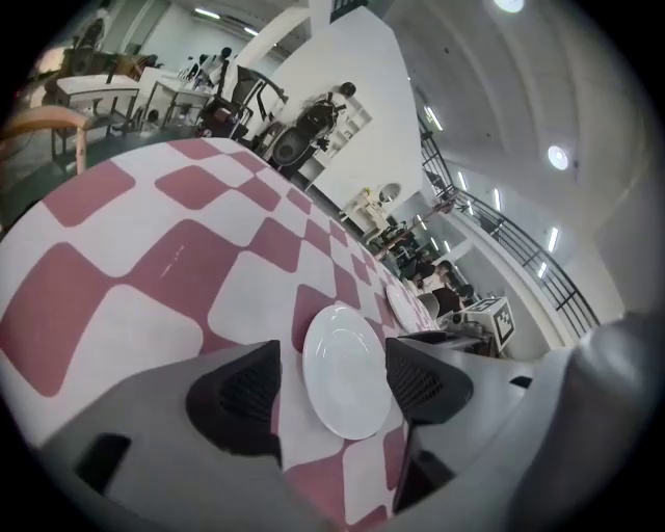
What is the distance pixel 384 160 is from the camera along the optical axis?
296.7 cm

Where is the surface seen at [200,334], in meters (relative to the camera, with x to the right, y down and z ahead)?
(-0.089, 0.046, 0.082)

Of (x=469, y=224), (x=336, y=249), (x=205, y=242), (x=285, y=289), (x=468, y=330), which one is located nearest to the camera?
(x=205, y=242)

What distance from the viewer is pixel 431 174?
4.821 meters

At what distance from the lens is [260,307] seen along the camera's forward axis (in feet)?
0.430

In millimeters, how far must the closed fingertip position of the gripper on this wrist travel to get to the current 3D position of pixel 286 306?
71

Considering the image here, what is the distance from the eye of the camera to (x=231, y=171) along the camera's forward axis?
0.200 meters

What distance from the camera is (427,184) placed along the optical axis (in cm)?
481.2

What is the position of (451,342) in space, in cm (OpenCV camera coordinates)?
(16.6, 10.7, 17.5)

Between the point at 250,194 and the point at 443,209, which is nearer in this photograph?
the point at 250,194

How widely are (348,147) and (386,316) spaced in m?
3.464

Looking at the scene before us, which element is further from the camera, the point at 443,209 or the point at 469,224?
the point at 469,224

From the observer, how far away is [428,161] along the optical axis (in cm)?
443.5

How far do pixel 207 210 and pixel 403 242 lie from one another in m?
4.589

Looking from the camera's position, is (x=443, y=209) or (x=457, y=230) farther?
(x=457, y=230)

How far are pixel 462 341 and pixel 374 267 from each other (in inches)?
12.91

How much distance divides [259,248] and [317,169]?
3.513 metres

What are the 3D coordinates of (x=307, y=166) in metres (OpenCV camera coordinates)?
(-0.531, -2.085, 2.971)

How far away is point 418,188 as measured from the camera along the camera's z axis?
11.498ft

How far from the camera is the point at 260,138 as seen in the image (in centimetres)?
209.0

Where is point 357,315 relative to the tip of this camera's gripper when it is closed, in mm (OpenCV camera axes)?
(29, 19, 110)

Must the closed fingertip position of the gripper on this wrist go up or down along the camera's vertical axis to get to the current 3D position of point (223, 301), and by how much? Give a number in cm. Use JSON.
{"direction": "up", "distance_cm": 2.5}

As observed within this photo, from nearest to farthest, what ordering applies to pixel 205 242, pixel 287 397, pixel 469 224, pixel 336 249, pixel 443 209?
pixel 287 397 → pixel 205 242 → pixel 336 249 → pixel 443 209 → pixel 469 224

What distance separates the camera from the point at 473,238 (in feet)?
11.261

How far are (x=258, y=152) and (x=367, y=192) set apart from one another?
7.901 feet

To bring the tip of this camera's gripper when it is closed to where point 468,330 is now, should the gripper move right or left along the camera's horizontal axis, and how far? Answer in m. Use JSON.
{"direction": "right", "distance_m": 0.210}

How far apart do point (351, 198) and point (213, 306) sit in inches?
152.45
